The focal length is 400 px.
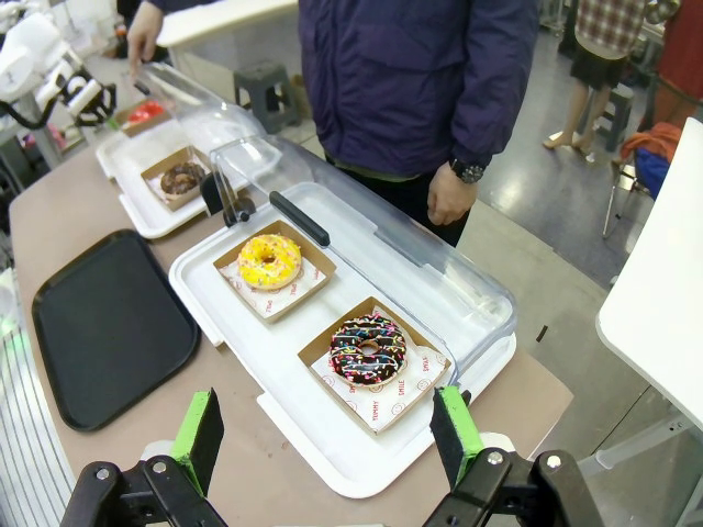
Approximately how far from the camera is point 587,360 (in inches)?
51.36

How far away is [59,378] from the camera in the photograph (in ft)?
1.629

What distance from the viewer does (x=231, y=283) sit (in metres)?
0.573

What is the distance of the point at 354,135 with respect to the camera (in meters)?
0.705

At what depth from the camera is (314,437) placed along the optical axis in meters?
0.440

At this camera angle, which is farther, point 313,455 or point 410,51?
point 410,51

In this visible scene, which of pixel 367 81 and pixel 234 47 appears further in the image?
pixel 234 47

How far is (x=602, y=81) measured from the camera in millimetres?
1615

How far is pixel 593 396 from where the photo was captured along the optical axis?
1214 mm

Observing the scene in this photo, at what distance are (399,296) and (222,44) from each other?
3036mm

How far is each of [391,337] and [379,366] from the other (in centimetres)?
3.9

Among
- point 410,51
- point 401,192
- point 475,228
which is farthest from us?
point 475,228

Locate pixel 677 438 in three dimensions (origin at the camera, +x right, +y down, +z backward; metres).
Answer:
(1.248, 0.642, -1.058)

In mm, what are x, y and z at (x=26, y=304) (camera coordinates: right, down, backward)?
(-632, 65, -588)

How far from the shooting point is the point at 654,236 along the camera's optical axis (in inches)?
24.63

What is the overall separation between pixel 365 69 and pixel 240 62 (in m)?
2.664

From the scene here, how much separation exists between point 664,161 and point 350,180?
67.65 inches

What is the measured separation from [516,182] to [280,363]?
6.057 feet

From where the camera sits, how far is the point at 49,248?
672 mm

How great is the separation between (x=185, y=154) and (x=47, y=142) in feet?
7.883

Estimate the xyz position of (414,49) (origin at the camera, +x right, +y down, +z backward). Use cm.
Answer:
(9.3, -32.9, -52.3)

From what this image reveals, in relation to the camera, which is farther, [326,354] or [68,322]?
[68,322]

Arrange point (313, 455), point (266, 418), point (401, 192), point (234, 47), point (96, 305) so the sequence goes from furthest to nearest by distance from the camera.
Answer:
point (234, 47)
point (401, 192)
point (96, 305)
point (266, 418)
point (313, 455)
